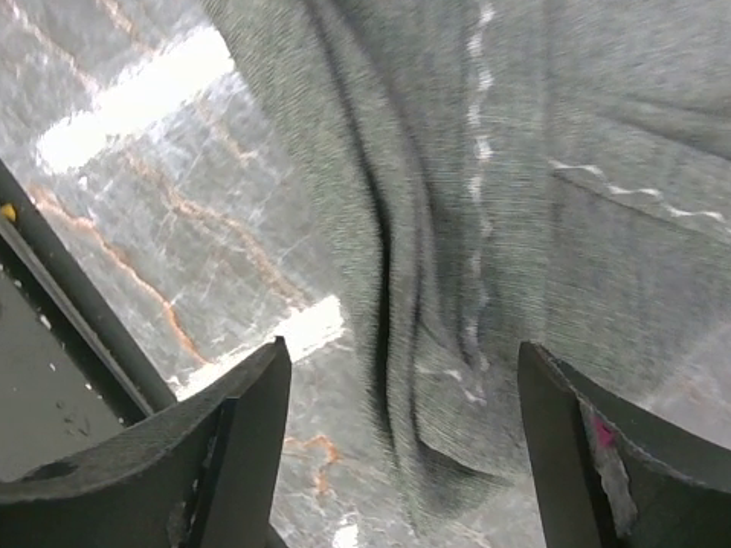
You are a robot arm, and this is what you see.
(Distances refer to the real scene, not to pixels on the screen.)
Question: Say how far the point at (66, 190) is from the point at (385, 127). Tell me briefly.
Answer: Around 0.118 metres, point to point.

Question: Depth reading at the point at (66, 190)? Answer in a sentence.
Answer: That's 0.223 metres.

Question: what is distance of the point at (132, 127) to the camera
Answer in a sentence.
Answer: It's 0.217 metres away.

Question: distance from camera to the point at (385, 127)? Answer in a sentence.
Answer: It's about 0.210 metres away.

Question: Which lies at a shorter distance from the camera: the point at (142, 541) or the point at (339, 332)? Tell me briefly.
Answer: Looks like the point at (142, 541).

